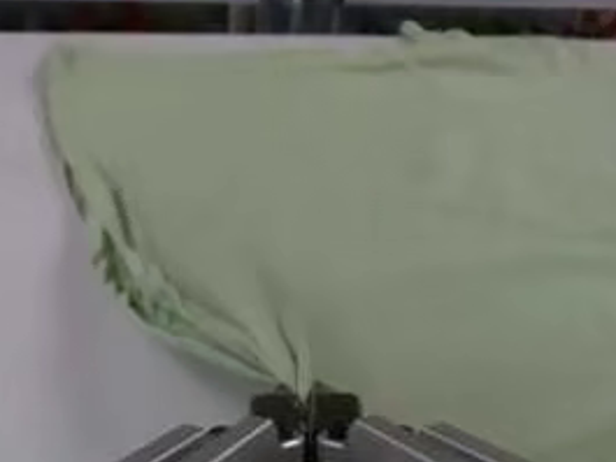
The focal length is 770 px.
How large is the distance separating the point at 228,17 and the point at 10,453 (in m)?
1.059

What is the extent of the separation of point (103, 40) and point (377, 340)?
0.397 m

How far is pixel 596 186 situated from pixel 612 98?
0.169m

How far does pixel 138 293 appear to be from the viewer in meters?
0.340

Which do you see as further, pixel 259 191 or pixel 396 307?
pixel 259 191

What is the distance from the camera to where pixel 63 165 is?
0.431 m

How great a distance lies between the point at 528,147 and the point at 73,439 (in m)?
0.368

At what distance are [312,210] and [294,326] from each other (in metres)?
0.107

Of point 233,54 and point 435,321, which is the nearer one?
point 435,321

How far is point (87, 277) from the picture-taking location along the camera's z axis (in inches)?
13.96

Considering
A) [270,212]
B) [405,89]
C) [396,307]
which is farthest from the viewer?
[405,89]

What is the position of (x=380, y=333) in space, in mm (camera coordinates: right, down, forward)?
(31, 45, 343)

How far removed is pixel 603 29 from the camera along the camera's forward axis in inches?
59.22

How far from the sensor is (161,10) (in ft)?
3.933

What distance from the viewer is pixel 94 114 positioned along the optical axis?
1.587ft

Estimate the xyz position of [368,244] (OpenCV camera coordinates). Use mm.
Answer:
(31, 7, 405)

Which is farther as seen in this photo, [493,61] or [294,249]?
[493,61]

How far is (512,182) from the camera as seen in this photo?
18.91 inches

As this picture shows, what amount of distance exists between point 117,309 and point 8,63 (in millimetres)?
298

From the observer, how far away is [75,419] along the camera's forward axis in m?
0.283

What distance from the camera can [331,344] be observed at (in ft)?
1.094

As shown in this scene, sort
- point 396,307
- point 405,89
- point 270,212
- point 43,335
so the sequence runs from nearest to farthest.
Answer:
point 43,335, point 396,307, point 270,212, point 405,89

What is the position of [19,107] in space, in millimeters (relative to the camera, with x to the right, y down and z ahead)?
(-190, -81, 492)
